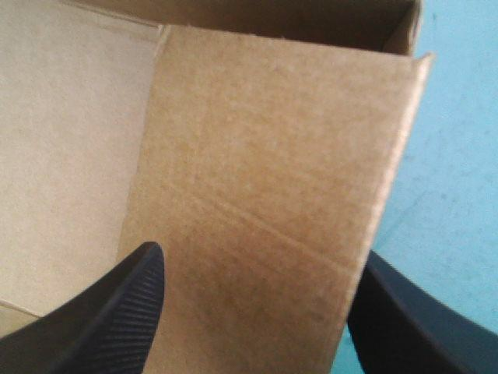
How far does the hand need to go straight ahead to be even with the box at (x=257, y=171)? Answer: 10 millimeters.
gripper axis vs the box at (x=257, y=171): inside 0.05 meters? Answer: yes
